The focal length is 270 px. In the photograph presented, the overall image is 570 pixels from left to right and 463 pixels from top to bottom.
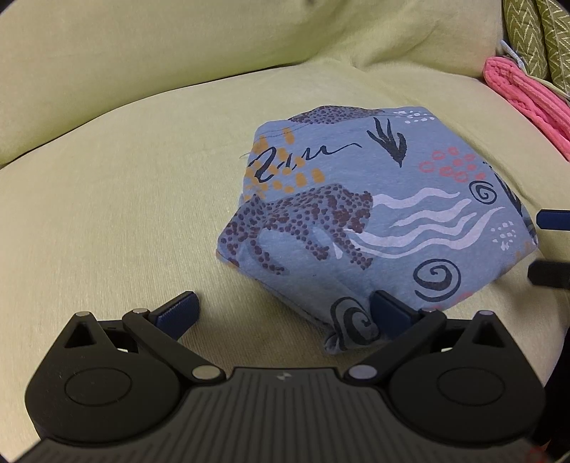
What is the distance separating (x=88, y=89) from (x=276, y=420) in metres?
0.483

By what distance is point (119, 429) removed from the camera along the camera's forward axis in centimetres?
3.6

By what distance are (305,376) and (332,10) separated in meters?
0.521

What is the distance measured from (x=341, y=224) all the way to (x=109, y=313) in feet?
0.547

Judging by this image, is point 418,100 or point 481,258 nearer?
point 481,258

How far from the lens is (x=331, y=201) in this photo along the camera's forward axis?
172 millimetres

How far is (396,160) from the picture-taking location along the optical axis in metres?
0.193

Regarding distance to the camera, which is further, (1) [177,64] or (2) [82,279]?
(1) [177,64]

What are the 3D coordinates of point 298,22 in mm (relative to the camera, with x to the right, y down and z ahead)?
(19, -362, 340)

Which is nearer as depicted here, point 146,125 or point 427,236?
point 427,236

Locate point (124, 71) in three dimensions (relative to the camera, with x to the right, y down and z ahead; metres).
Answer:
(-0.256, -0.259, 0.297)

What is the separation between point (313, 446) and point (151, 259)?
17.0cm

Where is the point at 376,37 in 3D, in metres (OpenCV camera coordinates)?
(0.171, -0.383, 0.384)

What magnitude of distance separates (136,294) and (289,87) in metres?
0.338

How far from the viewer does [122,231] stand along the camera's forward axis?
18.8 cm

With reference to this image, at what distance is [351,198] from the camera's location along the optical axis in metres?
0.173

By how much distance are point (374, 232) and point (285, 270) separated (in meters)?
0.062

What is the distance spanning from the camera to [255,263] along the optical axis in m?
0.148

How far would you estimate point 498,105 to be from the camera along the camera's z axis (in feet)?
1.246

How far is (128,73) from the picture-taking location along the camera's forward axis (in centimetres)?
30.4

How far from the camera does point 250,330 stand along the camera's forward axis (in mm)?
144
